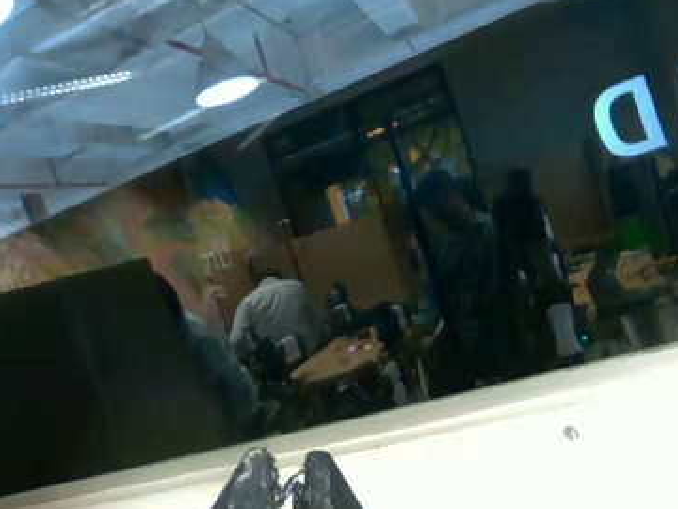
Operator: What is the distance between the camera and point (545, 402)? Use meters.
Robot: 0.749m.
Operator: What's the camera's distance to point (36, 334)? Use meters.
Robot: 1.055m.
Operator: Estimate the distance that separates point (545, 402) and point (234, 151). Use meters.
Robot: 0.555m.
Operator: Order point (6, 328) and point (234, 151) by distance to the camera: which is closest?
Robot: Point (234, 151).
